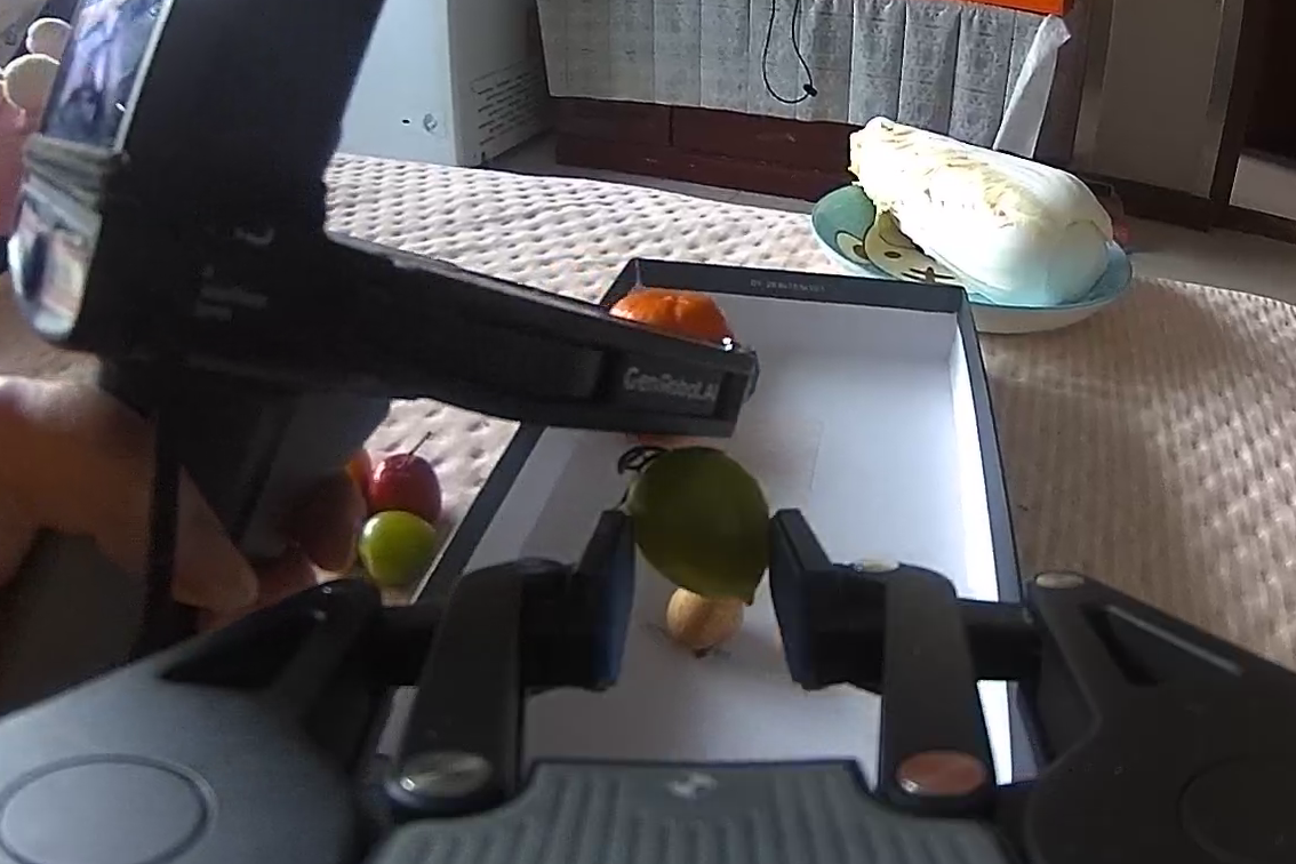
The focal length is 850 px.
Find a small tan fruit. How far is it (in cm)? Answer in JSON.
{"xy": [703, 621], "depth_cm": 25.5}
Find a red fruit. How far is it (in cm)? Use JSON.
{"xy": [407, 487], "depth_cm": 30.6}
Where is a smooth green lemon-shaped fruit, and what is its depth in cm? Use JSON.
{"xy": [701, 521], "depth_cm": 14.1}
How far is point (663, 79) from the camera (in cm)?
195.5
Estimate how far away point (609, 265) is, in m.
0.539
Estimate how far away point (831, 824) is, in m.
0.051
